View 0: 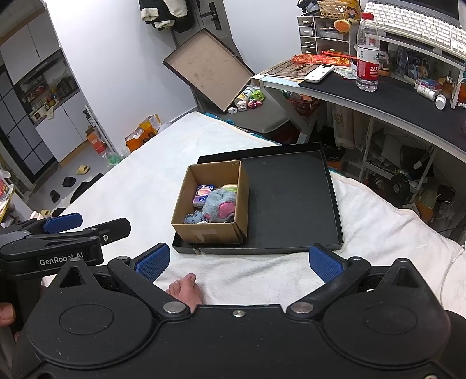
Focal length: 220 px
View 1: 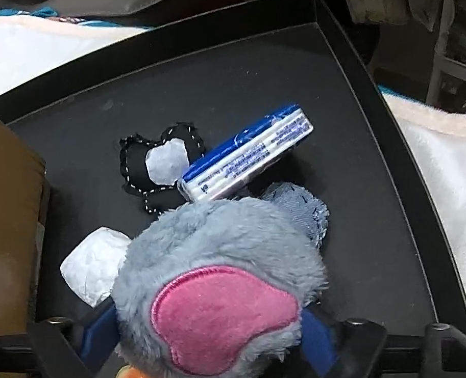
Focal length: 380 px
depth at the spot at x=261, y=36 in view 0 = 38.6 inches.
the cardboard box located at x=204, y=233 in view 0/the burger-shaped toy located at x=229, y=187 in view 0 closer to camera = The cardboard box.
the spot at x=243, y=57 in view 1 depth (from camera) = 11.6 inches.
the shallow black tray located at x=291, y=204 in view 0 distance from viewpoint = 22.2 inches.
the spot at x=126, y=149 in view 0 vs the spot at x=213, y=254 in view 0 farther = The spot at x=126, y=149 in view 0.
